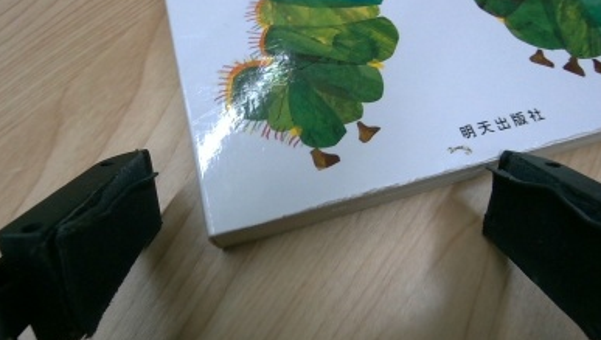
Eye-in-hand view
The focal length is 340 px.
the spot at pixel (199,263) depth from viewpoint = 91 millimetres.
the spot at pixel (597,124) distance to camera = 89 millimetres.
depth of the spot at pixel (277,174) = 82 millimetres.
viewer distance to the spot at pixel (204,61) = 94 millimetres.
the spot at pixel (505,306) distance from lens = 88 millimetres.
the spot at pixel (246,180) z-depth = 81 millimetres.
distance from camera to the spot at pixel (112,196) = 67 millimetres.
